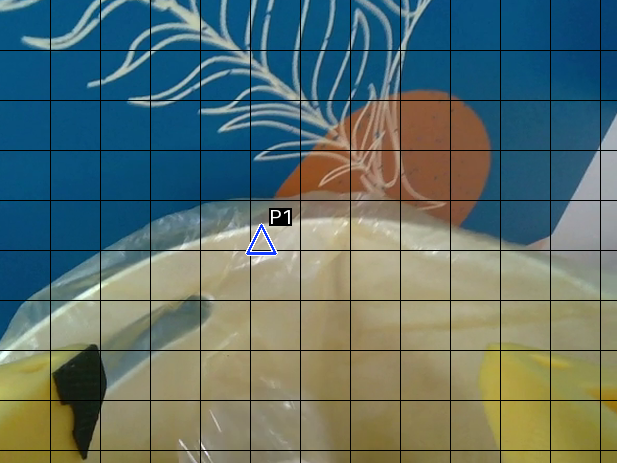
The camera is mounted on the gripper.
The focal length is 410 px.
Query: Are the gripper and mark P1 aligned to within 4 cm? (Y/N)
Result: Y
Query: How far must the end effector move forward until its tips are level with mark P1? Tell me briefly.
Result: Roughly 7.6 cm ahead of the tips.
